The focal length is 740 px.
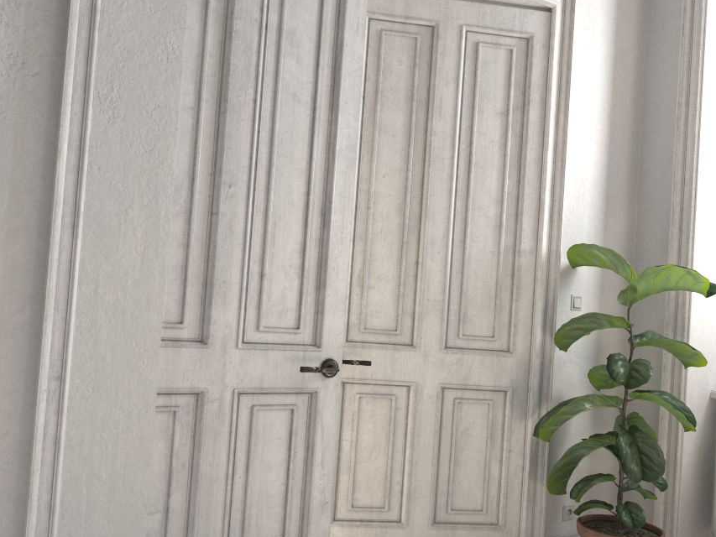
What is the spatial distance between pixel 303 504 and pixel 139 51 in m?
1.88

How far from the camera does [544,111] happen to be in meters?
3.75

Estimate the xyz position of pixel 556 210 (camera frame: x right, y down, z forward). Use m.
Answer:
(0.99, -0.29, 3.73)

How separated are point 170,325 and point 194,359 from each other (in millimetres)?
158

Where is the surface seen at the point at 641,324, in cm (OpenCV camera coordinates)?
(153, 30, 400)

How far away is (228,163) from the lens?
9.44ft

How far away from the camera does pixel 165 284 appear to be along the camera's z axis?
2766mm

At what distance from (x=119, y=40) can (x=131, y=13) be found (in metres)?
0.11

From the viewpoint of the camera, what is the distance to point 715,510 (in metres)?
3.64

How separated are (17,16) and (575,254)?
2647 millimetres

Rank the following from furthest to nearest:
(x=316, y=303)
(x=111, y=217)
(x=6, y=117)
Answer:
(x=316, y=303), (x=111, y=217), (x=6, y=117)

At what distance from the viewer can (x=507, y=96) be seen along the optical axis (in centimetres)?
374

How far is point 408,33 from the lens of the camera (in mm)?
3671

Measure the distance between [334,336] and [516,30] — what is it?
6.03 ft

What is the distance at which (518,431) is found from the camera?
3.67 meters

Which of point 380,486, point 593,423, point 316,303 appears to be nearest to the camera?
point 316,303

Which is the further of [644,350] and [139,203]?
[644,350]

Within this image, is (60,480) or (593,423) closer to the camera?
(60,480)

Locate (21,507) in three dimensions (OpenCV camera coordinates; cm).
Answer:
(-112, 79, 247)

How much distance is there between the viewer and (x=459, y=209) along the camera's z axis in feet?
12.1

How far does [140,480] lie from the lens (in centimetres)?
267

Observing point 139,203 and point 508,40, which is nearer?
point 139,203

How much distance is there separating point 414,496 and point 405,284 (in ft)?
3.36
